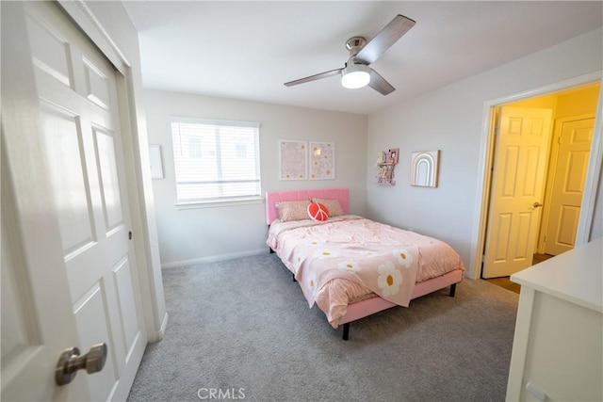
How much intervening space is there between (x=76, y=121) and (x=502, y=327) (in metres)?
3.23

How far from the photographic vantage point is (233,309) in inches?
87.1

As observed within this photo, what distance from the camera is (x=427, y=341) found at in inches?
69.8

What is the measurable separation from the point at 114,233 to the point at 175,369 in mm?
1033

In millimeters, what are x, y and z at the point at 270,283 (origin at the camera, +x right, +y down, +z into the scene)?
(-372, 1006, 2699)

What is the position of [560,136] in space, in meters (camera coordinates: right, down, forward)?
(3.71, -0.93, 3.19)

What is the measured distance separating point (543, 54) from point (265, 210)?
3.55 meters

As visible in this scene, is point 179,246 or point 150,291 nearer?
point 150,291

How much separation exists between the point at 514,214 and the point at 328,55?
2.85 meters

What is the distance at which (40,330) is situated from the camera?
42 centimetres

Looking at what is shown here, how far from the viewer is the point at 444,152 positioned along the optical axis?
2928 mm

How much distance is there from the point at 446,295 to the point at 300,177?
2538 mm

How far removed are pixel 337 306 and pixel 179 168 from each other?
2.73 metres

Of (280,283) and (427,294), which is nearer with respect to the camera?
(427,294)

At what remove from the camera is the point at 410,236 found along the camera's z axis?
8.46ft

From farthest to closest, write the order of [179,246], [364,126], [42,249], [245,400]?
[364,126] → [179,246] → [245,400] → [42,249]

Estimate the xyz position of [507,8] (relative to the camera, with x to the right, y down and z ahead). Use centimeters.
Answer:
(142, -132, 153)

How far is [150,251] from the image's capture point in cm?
170

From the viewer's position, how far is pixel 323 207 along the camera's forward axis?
11.7ft

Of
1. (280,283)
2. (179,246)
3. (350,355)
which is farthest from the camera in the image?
(179,246)

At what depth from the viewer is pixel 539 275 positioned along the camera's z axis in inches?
37.9

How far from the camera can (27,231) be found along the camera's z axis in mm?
398

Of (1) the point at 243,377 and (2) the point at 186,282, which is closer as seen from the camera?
(1) the point at 243,377
